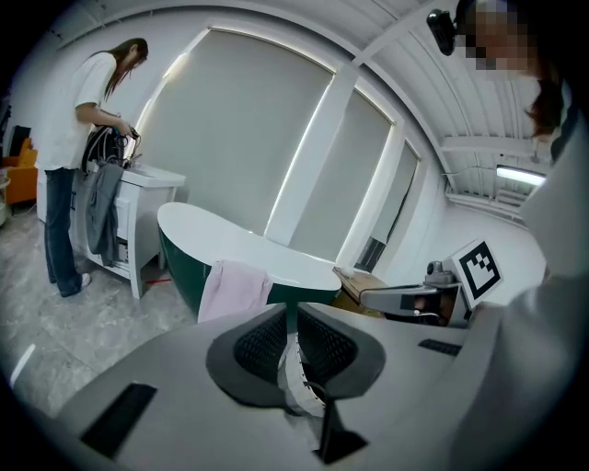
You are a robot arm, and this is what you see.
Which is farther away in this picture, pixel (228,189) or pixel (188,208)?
pixel (228,189)
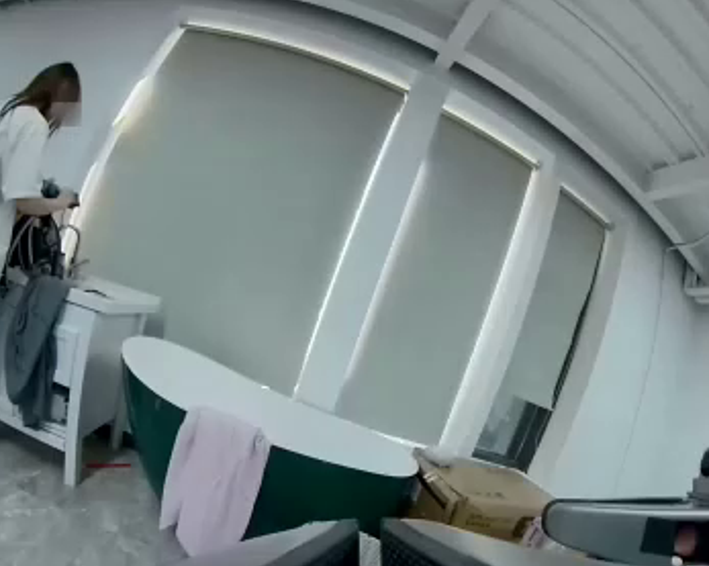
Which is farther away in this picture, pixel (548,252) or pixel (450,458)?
pixel (548,252)
